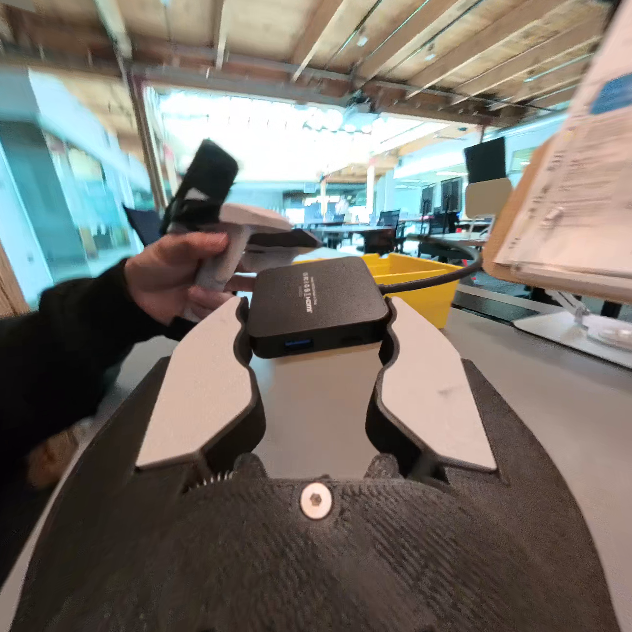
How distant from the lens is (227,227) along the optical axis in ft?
0.650

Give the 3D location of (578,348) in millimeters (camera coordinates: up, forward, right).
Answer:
(-43, 354, 351)

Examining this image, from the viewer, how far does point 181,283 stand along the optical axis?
0.250m

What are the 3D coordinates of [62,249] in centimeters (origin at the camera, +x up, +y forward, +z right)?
(109.8, 434.5, -415.0)

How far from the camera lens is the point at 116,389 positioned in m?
0.329

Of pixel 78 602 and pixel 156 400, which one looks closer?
pixel 78 602

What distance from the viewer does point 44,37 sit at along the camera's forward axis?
3404 millimetres

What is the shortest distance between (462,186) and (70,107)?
632.6 cm

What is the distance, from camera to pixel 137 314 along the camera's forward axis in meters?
0.268

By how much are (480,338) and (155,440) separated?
447 millimetres

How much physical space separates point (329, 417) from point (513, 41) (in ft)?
22.156

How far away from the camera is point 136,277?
0.821 feet

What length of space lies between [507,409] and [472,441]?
17 mm

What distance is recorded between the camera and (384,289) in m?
0.146

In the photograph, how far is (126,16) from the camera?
3.383m

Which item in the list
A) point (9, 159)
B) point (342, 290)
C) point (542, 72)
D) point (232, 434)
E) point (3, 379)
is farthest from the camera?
point (542, 72)

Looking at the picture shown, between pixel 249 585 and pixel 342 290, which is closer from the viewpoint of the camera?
pixel 249 585

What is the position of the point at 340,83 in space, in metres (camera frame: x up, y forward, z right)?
(4.291, 4.892, 0.452)

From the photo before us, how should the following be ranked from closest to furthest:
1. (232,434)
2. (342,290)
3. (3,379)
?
1. (232,434)
2. (342,290)
3. (3,379)

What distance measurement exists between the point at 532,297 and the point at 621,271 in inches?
21.90

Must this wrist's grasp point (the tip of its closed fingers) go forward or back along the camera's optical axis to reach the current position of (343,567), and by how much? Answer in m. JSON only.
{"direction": "back", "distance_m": 0.102}

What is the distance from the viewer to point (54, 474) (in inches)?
27.19

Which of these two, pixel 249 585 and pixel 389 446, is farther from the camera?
pixel 389 446

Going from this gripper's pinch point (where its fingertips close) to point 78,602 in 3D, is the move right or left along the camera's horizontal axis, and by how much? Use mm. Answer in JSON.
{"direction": "left", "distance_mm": 35}

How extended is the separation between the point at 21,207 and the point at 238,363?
6.009 metres

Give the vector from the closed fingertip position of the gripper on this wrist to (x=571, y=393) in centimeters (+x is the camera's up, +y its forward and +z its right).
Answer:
(-8.9, 13.0, 26.4)

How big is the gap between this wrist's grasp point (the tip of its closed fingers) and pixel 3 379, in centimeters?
32.6
